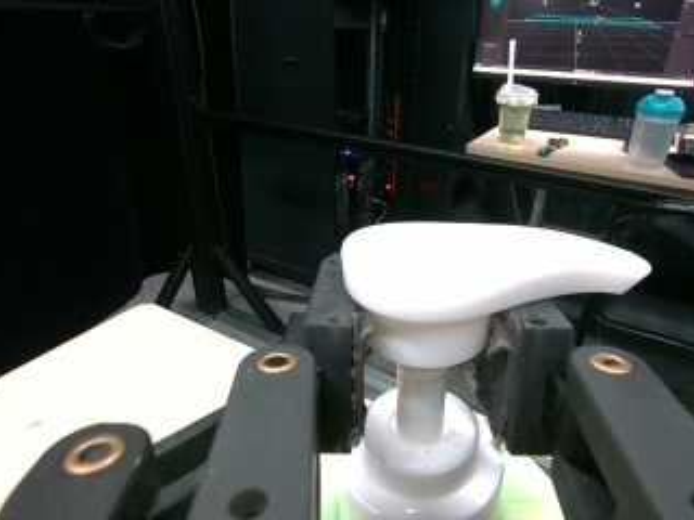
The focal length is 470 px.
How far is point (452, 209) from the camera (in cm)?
213.5
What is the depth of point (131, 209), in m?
1.515
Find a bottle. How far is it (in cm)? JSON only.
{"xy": [660, 109], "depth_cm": 95.4}
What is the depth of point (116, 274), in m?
1.527
